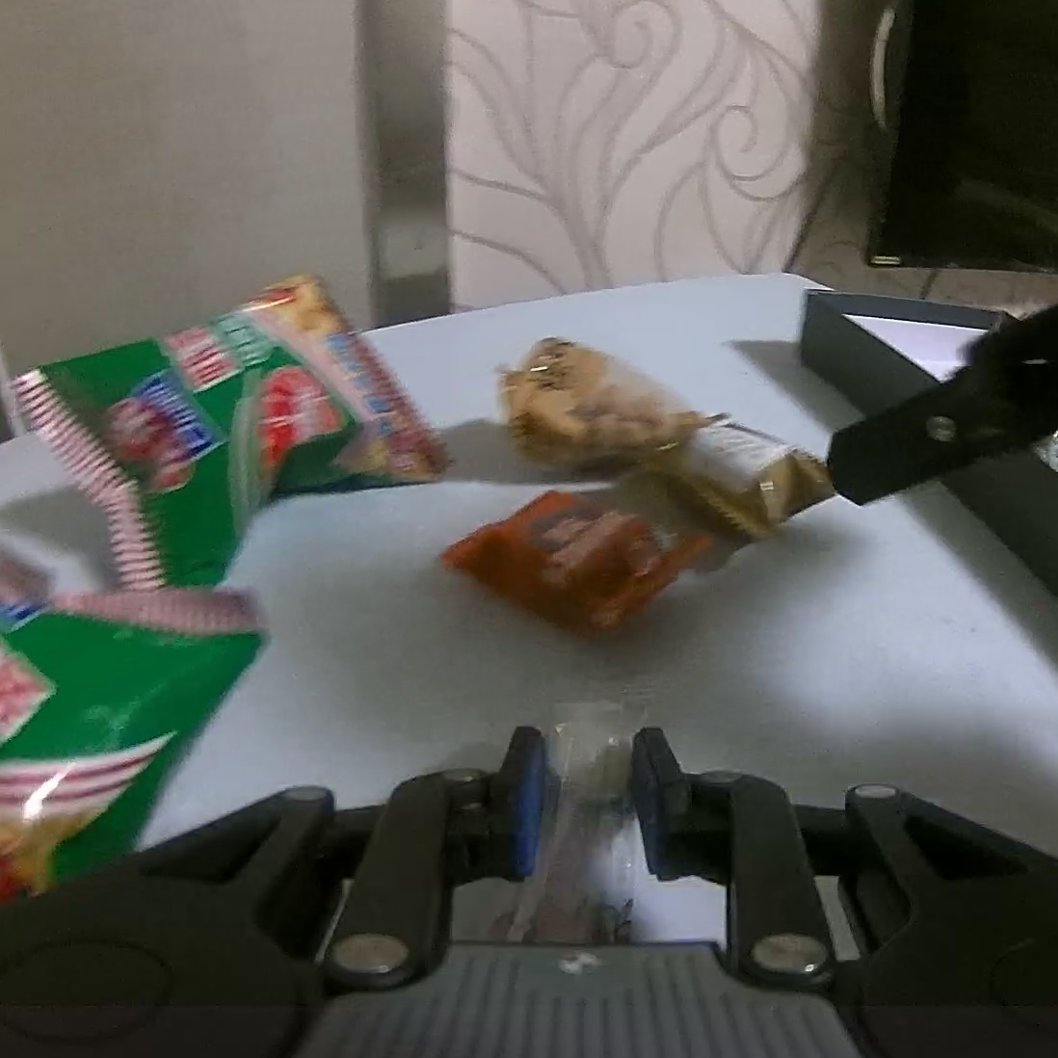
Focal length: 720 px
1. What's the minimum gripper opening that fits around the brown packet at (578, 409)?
My estimate is 4.5 centimetres.
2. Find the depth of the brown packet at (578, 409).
The brown packet at (578, 409) sits about 25.6 centimetres away.
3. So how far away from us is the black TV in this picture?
Depth: 63.7 centimetres.
